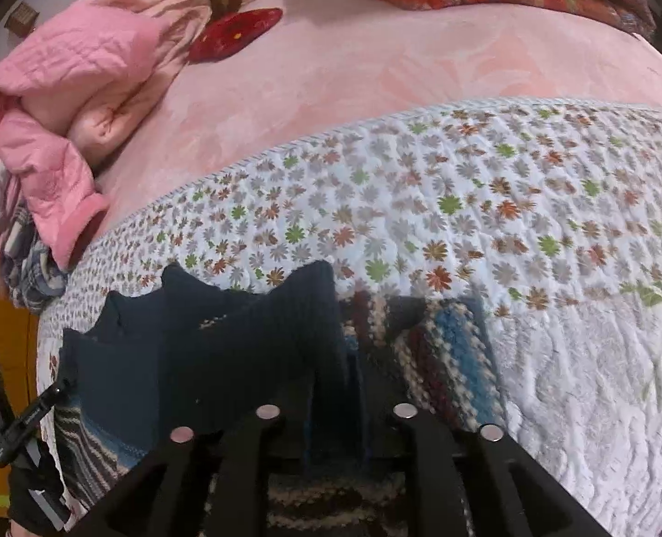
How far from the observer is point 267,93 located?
0.888 feet

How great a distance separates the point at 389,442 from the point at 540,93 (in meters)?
0.257

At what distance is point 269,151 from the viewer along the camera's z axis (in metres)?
0.227

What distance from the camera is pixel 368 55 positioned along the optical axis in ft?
0.774

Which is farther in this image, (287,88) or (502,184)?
(287,88)

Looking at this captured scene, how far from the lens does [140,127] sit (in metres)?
0.426

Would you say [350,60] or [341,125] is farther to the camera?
[350,60]

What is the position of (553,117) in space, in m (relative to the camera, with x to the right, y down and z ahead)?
(0.161, -0.115, 0.137)

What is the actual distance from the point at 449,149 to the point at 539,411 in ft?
0.532

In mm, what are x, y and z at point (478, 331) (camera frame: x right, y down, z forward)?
(54, 22, 91)

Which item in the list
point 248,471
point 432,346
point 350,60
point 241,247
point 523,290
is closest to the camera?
point 248,471

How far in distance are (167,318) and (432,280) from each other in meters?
0.186

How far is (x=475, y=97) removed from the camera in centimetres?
16.9

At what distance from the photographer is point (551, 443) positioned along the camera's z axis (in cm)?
8.7

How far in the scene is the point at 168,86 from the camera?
0.459 m

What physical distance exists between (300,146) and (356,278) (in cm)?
12.6

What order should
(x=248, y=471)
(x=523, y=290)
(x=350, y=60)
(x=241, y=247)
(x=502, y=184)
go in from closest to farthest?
(x=248, y=471) < (x=523, y=290) < (x=502, y=184) < (x=241, y=247) < (x=350, y=60)

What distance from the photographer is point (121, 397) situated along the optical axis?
16.9 cm

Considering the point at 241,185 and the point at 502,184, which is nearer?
the point at 502,184

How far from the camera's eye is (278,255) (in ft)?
0.604

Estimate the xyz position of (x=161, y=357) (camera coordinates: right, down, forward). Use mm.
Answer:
(-126, 63, 174)

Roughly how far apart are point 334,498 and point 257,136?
0.284 metres

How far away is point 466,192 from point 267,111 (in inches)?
8.40
